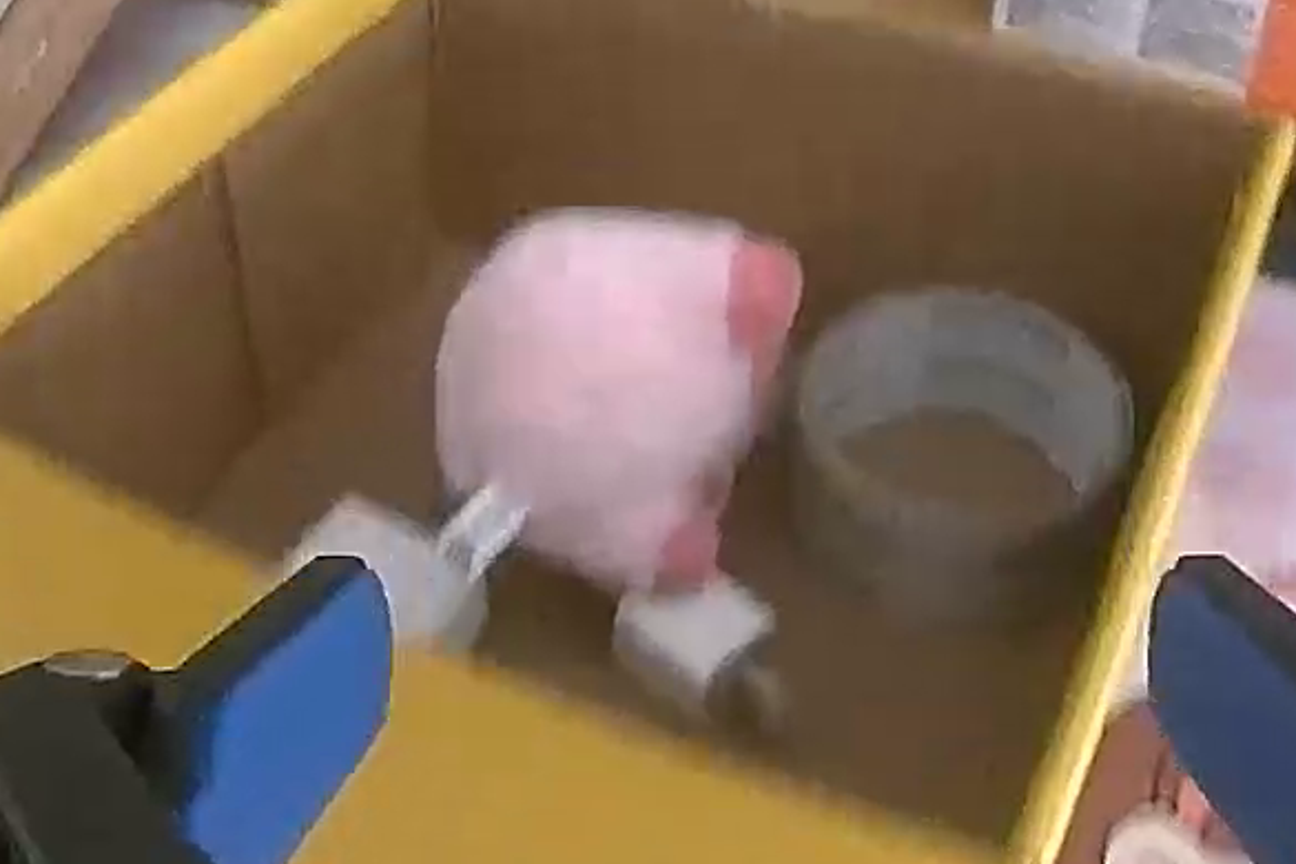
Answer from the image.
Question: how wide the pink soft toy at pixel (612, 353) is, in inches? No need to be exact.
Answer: Something like 3in.

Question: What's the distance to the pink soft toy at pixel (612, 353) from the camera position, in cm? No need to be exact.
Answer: Maybe 35cm.

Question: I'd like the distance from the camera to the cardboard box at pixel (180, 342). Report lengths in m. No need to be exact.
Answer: 0.38m or so.

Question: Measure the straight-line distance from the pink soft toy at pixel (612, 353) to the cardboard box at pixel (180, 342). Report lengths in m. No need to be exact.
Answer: Best guess: 0.12m.

